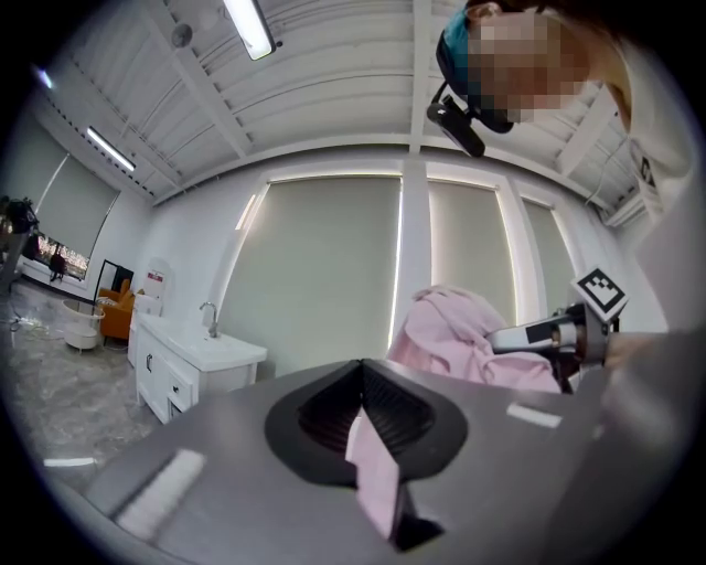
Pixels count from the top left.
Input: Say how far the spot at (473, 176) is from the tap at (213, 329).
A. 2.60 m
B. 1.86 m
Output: A. 2.60 m
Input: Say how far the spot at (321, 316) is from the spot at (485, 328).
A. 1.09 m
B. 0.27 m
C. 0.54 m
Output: A. 1.09 m
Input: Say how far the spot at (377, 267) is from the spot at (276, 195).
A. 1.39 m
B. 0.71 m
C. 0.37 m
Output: A. 1.39 m
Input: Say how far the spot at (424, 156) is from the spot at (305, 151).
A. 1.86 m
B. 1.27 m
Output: B. 1.27 m
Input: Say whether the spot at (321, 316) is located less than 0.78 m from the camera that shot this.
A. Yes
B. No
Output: B. No
